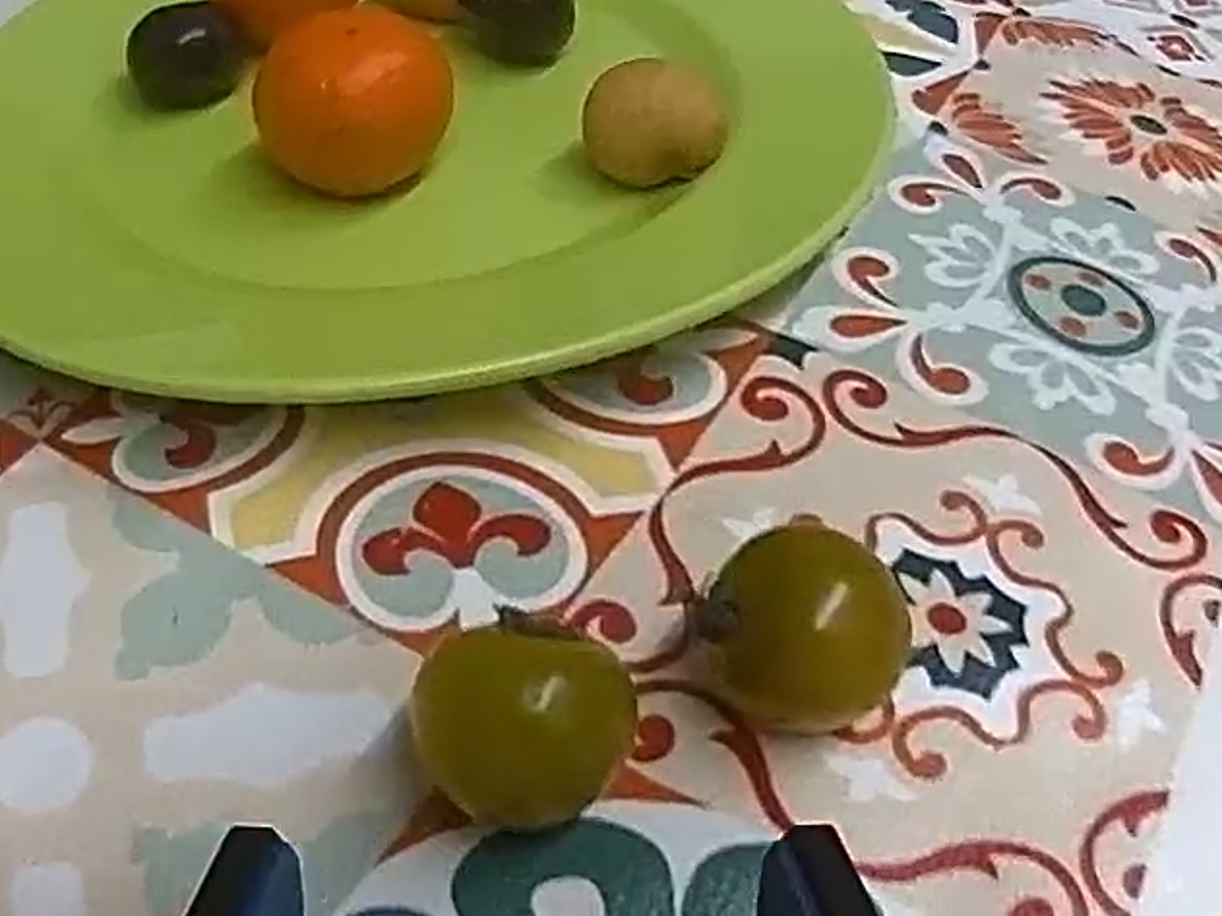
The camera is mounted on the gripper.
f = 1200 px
1. width of the orange @ (357, 86) (cm)?
4.0cm
2. Looking at this photo, what's the depth of the green plate (cm)?
22.7cm
3. How far does the camera sit from the orange @ (357, 86) (cm)?
21.6cm
